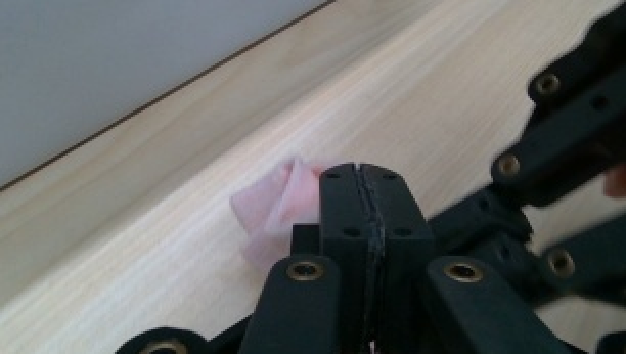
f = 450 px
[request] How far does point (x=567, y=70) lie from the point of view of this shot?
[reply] Around 10.9 centimetres.
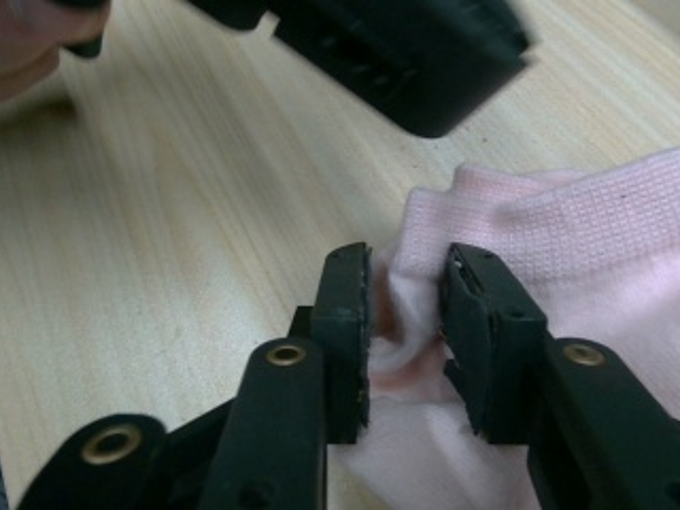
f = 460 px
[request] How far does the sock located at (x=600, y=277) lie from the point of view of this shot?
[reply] Around 8.8 centimetres.
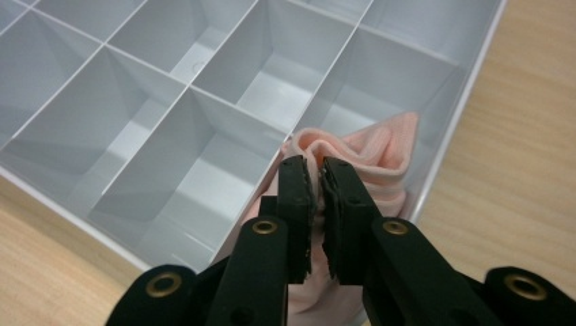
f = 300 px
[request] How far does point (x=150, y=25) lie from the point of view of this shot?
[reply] Around 19.0 centimetres.
